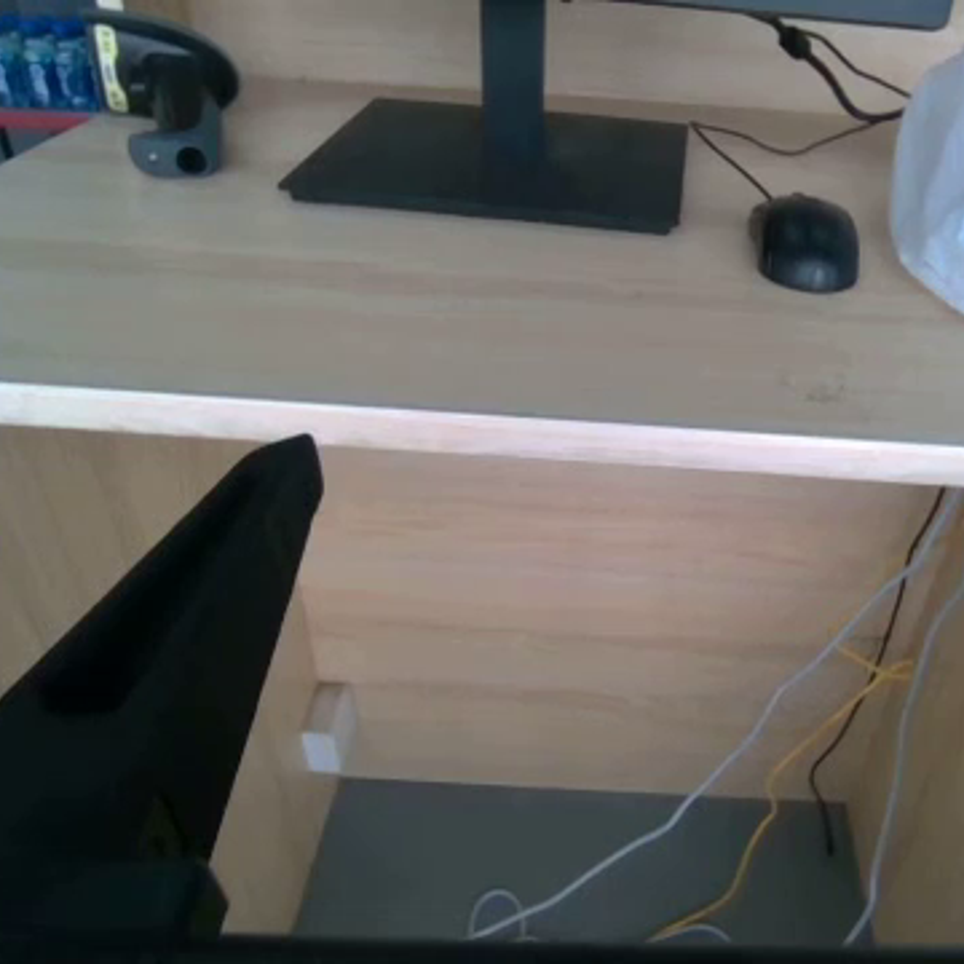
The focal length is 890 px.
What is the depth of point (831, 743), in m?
1.16
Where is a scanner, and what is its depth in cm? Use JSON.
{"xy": [170, 78], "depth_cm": 55.5}
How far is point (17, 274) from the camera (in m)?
0.41
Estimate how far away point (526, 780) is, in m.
1.27
